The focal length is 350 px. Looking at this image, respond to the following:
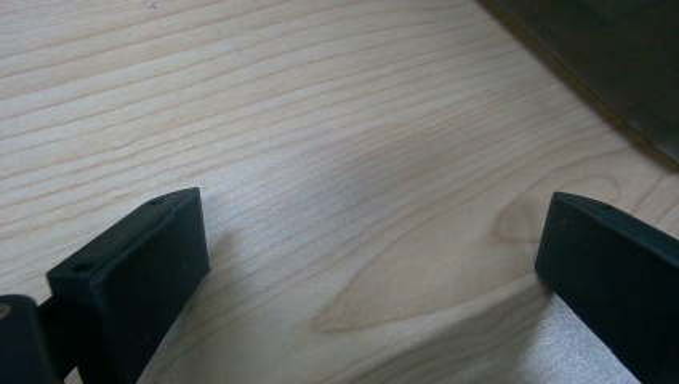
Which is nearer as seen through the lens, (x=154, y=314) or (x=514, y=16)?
(x=154, y=314)

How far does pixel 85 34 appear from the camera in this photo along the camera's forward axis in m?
0.137

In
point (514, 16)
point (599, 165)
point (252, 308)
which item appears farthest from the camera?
point (514, 16)

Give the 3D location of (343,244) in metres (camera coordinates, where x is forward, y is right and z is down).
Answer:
(0.102, 0.001, 0.015)

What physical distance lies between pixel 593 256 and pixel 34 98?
17.6cm

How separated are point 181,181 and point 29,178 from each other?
0.160ft

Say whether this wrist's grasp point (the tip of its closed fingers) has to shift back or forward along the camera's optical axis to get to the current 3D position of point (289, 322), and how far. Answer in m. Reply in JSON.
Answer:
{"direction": "back", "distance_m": 0.021}

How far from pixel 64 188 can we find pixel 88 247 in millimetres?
62

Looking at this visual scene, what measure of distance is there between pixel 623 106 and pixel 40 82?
212 millimetres

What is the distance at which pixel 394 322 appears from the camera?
3.65 inches

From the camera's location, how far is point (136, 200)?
0.352 ft

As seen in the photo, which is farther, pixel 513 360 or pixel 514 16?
pixel 514 16

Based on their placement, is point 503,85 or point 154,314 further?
point 503,85

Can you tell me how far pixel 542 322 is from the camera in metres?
0.093

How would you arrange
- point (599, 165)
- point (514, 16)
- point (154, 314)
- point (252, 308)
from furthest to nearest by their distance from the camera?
point (514, 16)
point (599, 165)
point (252, 308)
point (154, 314)

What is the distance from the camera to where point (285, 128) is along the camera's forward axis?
0.391 feet

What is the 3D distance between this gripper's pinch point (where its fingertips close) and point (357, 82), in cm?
5.0

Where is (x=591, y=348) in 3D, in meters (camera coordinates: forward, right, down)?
(0.090, 0.066, 0.041)

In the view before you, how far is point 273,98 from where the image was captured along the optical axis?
12.4 centimetres

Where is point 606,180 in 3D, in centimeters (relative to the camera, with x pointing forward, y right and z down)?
(11.2, 8.7, -0.4)

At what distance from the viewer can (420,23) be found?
0.464ft

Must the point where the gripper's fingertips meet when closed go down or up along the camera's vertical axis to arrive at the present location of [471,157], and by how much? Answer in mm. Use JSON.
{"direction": "up", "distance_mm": 19}

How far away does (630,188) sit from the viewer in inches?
4.38

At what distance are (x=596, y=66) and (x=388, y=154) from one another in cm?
9.0

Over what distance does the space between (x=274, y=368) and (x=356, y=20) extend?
130 mm

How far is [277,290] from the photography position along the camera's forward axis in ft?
0.316

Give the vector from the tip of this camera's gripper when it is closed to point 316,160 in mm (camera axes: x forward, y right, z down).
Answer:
(0, -17, -18)
